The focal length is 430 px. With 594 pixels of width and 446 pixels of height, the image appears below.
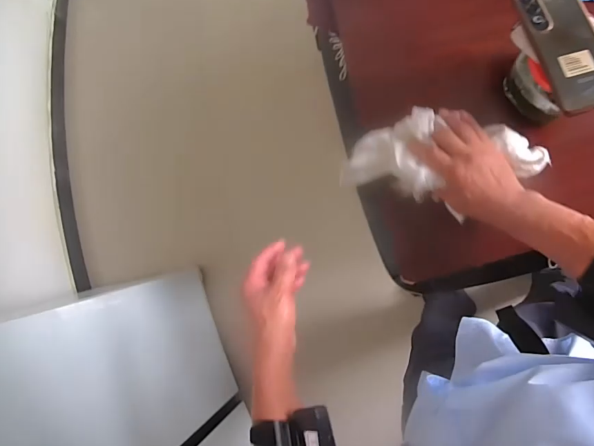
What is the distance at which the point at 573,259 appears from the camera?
0.36 meters

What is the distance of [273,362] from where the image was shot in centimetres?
46.8

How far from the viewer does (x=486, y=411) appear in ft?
0.99

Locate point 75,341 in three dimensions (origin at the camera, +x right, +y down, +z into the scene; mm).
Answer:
(-662, 341, 1062)

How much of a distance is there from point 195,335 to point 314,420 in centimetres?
102.1

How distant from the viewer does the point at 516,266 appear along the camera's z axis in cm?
55.2

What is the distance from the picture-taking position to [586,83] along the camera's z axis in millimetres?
326

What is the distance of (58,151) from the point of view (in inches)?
66.28

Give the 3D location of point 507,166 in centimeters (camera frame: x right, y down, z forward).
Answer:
(25.2, -6.6, 46.2)

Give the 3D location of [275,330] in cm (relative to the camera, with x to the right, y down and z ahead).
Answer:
(-2.9, 12.0, 47.0)

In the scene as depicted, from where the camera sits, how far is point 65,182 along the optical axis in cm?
168.3

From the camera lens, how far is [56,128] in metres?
1.69

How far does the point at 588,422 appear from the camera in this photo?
19.8cm
